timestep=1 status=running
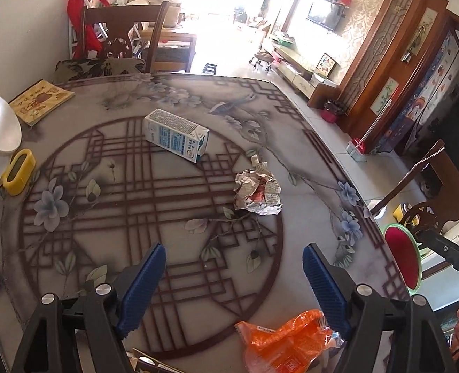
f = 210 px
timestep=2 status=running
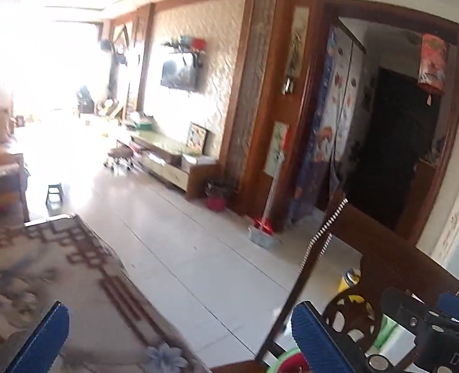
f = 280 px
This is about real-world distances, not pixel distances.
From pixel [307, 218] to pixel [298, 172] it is 2.8 ft.
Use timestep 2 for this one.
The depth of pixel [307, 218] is 10.0 ft.
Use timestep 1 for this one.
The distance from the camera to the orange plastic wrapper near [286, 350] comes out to 0.6 ft.
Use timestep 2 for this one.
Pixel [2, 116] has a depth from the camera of 8.0 ft.
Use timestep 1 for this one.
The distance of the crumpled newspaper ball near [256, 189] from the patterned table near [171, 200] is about 0.4 ft.
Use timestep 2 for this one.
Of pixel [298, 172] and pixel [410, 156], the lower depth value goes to pixel [298, 172].
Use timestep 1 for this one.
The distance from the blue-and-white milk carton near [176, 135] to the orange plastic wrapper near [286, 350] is 1.1 ft.
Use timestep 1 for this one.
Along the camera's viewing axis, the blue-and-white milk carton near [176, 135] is 1.1 ft out.
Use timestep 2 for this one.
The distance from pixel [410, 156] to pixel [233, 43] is 8.7 ft.
